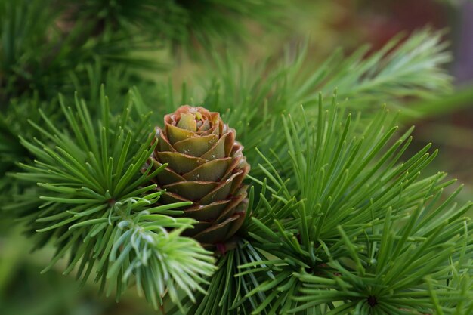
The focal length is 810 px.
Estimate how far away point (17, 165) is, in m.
0.194
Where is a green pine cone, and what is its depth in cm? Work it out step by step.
Location: (202, 171)
Opposite edges: (181, 106), (224, 241)
Apparent size = √((224 - 181)² + (241 - 106)²) = 142 px
Physical size ≈ 2.8 cm
Depth = focal length · physical size / apparent size = 810 · 2.8 / 142 = 16.0 cm
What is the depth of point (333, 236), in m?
0.161
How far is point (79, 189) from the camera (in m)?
0.160
